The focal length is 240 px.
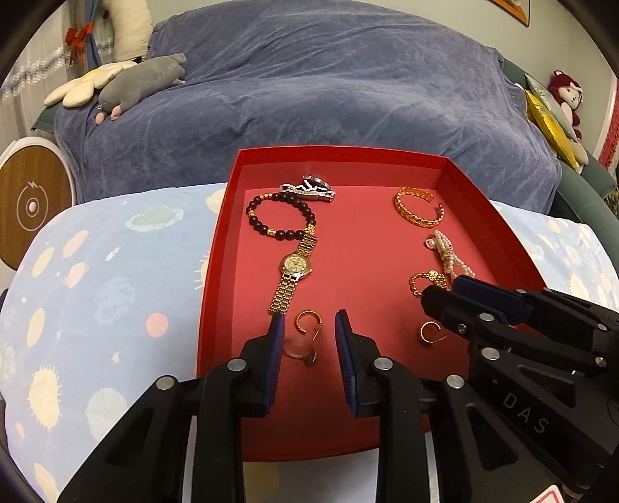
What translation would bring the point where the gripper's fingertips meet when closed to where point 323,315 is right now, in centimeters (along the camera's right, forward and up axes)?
(0.9, 2.8, -0.2)

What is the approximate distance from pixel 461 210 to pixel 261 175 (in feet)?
0.723

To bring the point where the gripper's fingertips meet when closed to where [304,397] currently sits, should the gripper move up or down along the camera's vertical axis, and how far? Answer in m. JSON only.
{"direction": "down", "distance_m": 0.045}

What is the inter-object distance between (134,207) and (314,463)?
12.03 inches

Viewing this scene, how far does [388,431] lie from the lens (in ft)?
0.157

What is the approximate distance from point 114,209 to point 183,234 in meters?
0.142

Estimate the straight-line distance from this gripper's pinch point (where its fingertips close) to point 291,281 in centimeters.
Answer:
4.5

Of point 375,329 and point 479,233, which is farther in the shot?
point 479,233

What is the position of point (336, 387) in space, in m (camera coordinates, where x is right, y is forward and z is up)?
(0.015, 0.128, -0.075)

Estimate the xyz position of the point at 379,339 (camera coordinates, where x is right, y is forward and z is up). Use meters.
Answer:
(0.046, 0.149, -0.052)

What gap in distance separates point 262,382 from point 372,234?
169mm

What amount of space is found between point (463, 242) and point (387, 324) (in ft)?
0.438

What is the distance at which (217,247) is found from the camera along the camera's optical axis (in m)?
0.134

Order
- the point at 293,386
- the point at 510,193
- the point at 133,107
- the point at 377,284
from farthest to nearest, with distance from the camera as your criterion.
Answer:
1. the point at 510,193
2. the point at 133,107
3. the point at 377,284
4. the point at 293,386

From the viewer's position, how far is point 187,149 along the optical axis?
605 mm

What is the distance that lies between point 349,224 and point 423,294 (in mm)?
109

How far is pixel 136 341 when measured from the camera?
0.133 metres

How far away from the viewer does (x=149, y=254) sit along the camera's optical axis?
184 millimetres

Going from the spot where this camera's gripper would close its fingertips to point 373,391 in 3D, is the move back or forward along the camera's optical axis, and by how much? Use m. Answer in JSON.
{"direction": "back", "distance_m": 0.064}

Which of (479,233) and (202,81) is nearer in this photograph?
(479,233)

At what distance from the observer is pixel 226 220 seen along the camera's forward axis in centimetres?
16.0

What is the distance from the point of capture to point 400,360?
13.9 cm

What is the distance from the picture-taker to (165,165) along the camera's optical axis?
62.5 centimetres

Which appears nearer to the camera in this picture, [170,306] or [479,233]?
[170,306]

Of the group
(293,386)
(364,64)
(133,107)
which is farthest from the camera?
(364,64)

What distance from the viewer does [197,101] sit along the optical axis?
1.805ft

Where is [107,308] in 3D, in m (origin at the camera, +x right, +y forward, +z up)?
(-0.171, 0.145, -0.041)
